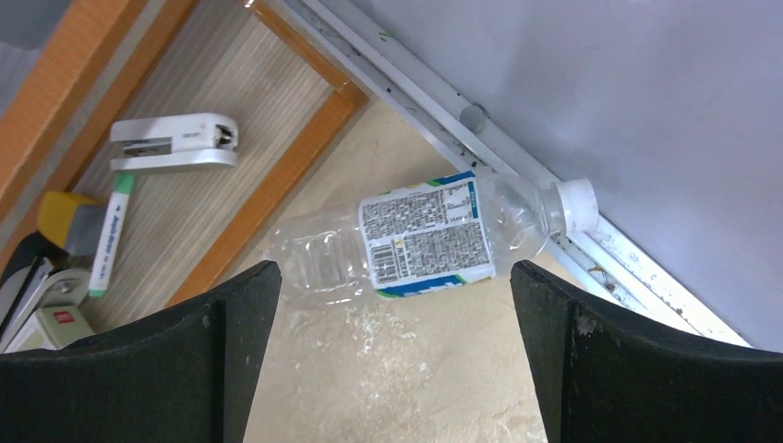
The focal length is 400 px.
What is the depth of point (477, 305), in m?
0.28
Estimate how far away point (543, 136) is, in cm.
28.3
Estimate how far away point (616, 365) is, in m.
0.08
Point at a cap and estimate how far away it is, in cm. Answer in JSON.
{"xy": [577, 194], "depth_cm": 23.4}
